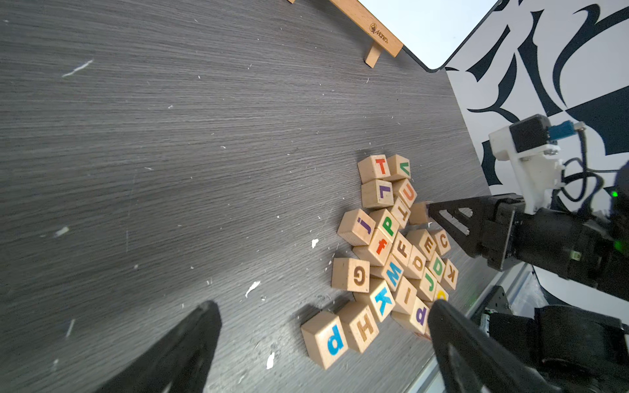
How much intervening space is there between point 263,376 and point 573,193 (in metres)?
0.696

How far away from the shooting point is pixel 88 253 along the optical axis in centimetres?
15.0

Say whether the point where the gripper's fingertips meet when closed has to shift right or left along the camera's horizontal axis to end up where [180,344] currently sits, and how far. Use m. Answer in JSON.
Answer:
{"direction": "left", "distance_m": 0.045}

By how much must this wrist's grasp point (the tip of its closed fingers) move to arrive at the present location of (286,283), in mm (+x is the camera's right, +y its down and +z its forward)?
(-31, 36, 123)

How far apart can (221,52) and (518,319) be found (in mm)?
528

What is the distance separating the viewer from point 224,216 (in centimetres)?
20.2

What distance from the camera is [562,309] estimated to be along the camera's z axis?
288 millimetres

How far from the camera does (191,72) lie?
8.56 inches

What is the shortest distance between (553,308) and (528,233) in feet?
0.592

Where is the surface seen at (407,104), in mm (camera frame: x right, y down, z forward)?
(176, -159, 435)

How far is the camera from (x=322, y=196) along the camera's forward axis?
268 mm

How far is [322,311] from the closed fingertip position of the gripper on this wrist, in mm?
145

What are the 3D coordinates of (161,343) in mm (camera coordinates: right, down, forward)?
(-49, 45, 69)

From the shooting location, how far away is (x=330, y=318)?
211 millimetres

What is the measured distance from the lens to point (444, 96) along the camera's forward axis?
0.542 metres

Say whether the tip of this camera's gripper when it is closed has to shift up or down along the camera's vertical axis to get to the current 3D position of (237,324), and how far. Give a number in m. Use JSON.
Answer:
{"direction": "down", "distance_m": 0.056}

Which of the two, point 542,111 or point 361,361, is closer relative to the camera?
point 361,361

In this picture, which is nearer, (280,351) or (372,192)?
(280,351)

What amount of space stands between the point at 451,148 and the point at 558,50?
0.299m

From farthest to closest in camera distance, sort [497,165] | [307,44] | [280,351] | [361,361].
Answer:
1. [497,165]
2. [307,44]
3. [361,361]
4. [280,351]

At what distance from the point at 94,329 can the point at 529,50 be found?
83.6cm

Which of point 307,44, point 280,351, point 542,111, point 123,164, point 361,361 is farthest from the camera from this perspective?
point 542,111

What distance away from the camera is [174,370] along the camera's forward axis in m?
0.069

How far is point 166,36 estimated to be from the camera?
213mm

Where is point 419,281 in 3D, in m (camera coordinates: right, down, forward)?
(0.130, 0.110, 0.284)

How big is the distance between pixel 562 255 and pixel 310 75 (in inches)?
12.74

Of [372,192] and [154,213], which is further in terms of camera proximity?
[372,192]
